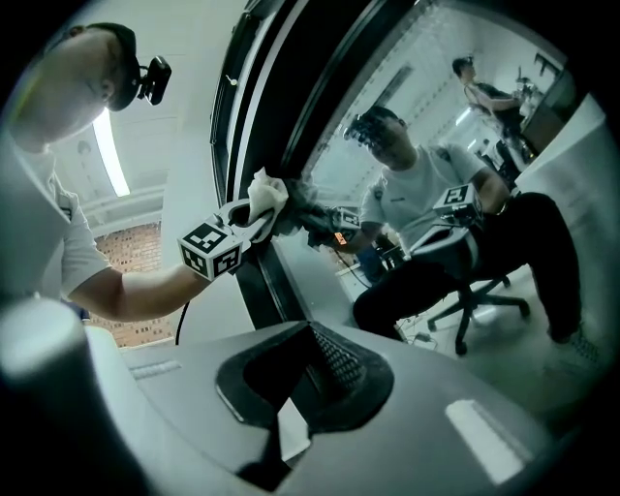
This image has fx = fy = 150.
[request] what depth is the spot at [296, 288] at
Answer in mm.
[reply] approx. 598 mm
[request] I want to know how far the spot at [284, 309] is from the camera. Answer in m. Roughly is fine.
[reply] approx. 0.52 m
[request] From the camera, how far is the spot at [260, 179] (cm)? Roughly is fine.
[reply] approx. 26 cm
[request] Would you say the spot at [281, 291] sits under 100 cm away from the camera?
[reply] yes
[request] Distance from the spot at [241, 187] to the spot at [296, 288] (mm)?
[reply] approx. 432 mm
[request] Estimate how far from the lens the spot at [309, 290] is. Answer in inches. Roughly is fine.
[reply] approx. 25 in
